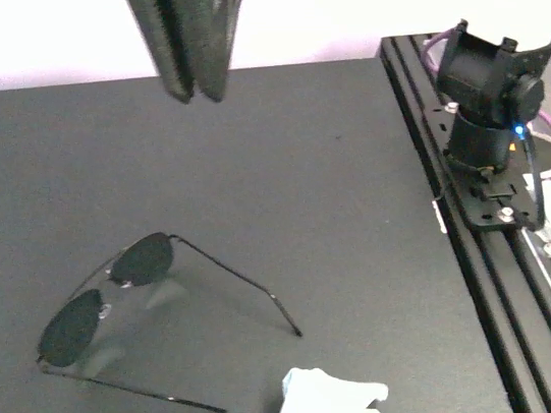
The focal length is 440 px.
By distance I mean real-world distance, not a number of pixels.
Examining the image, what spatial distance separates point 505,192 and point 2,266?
50.1cm

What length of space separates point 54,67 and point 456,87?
61.7 cm

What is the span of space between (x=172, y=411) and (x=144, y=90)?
18.75 inches

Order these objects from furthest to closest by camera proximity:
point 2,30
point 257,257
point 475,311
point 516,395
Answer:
point 2,30, point 257,257, point 475,311, point 516,395

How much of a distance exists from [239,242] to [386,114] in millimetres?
265

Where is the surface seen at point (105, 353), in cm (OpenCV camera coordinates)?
(-13.9, 12.1, 36.4)

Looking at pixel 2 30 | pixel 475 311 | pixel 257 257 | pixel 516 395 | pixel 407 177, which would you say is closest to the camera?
pixel 516 395

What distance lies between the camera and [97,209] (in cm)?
48.6

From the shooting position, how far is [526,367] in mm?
325

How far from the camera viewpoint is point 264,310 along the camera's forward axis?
378mm

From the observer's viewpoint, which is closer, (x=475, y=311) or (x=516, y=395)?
(x=516, y=395)

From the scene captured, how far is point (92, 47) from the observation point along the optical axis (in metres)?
0.694

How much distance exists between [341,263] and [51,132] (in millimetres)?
435

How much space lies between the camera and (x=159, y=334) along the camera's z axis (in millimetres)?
372

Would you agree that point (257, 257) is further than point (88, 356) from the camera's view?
Yes

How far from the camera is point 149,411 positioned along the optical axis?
326 millimetres

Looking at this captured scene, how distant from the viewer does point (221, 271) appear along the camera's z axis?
1.352ft

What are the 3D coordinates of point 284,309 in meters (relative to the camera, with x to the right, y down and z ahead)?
(0.008, 0.088, 0.374)

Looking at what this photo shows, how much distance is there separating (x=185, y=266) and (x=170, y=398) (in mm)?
131

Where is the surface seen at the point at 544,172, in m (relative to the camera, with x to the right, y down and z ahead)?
(0.284, -0.036, 0.456)

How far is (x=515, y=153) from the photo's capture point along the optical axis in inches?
18.90

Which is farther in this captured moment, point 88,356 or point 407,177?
point 407,177

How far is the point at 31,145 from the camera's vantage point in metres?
0.585
